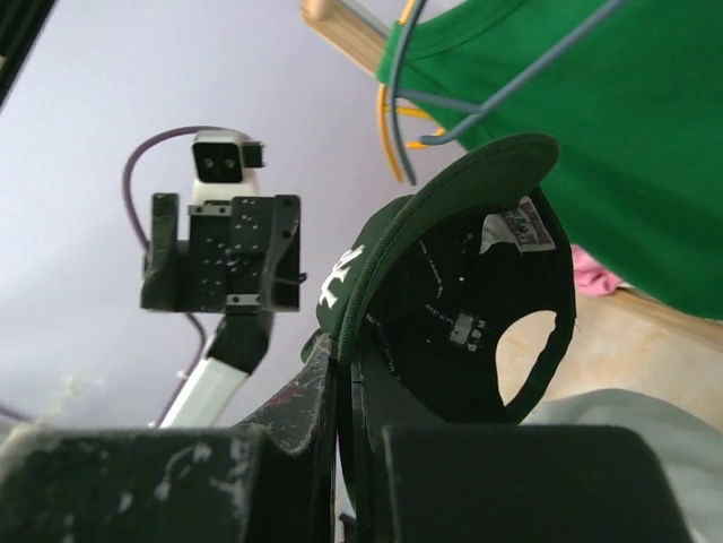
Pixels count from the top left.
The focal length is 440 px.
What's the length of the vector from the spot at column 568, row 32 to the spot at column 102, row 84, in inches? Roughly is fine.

~30 inches

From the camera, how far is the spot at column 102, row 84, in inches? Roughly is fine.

Looks like 29 inches.

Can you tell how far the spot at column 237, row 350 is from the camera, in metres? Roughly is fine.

That's 0.48 metres.

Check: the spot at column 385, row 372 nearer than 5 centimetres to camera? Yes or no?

No.

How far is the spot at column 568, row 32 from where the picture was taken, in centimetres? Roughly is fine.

It's roughly 27 centimetres from the lens.

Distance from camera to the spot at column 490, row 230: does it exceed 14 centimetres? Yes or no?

Yes.

